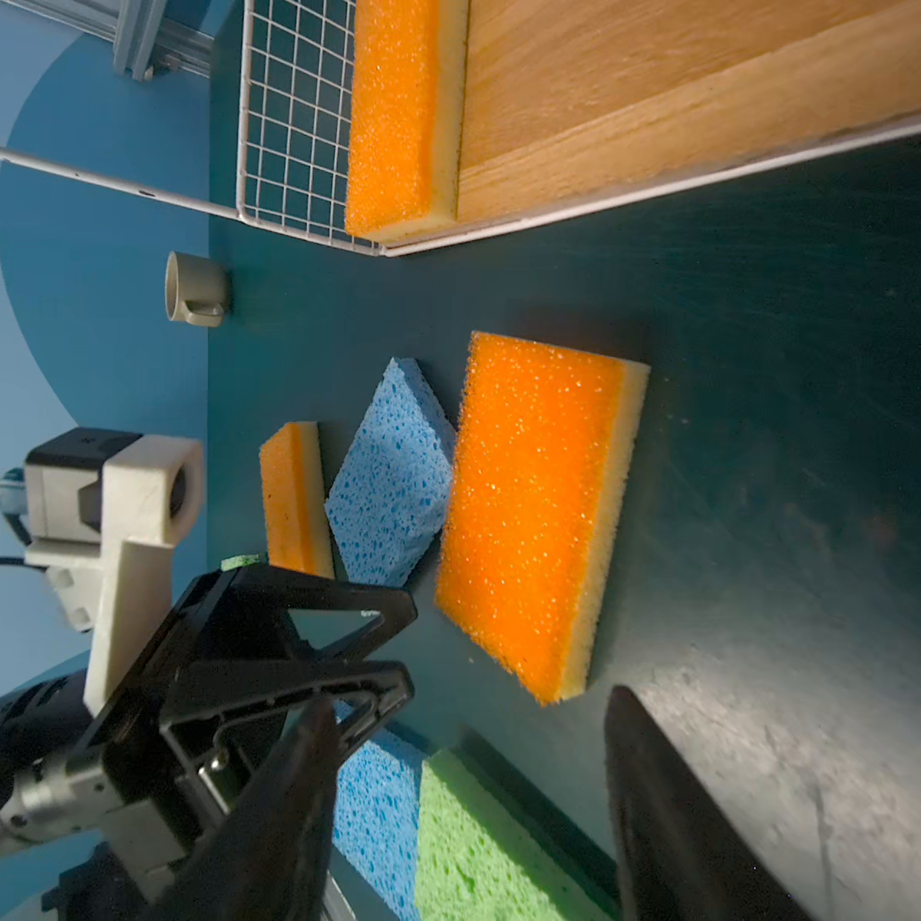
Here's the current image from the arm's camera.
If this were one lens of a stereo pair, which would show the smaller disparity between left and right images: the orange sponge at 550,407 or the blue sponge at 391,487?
The blue sponge
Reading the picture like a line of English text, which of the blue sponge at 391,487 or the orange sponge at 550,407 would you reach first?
The blue sponge
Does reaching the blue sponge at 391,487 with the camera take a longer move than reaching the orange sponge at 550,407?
Yes
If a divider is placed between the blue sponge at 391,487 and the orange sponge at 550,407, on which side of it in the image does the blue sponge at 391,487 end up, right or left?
Left
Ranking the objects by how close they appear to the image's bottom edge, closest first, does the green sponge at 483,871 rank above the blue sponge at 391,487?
Yes
